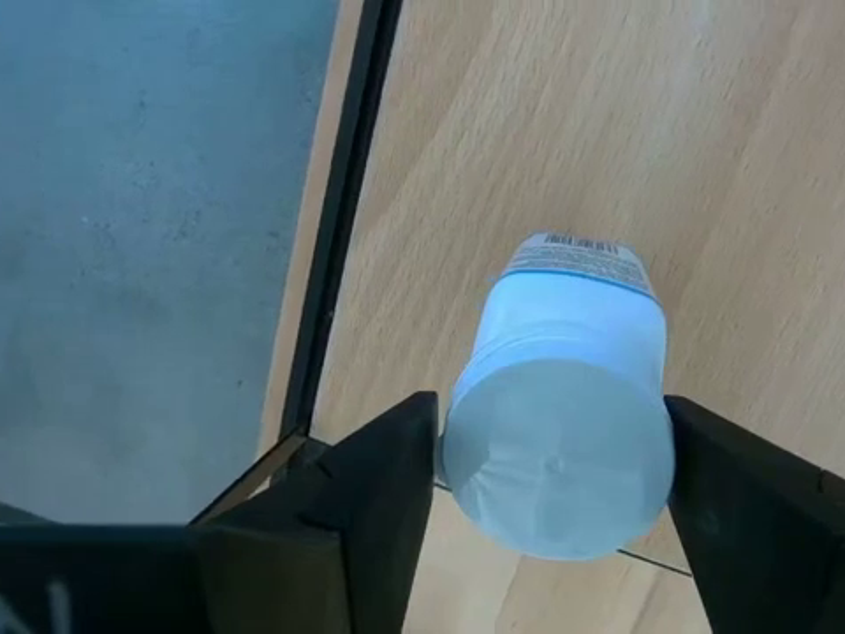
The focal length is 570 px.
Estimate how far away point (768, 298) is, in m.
0.174
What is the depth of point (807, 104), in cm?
15.9
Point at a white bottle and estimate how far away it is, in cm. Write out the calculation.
Pixel: (558, 446)
Opposite edges: (457, 380), (667, 415)
Apparent size = √((667 − 457)² + (415 − 380)²) = 213 px
Physical size ≈ 3.3 cm
Distance from the camera = focal length × physical size ÷ apparent size = 570 × 3.3 ÷ 213 = 8.8 cm
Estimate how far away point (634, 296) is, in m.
0.114
